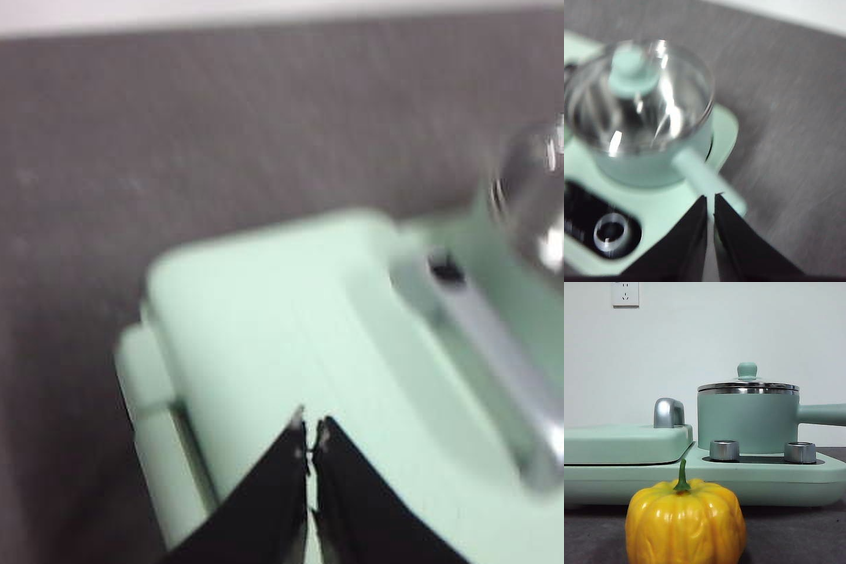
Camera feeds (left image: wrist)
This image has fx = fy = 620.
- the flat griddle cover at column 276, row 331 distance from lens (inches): 13
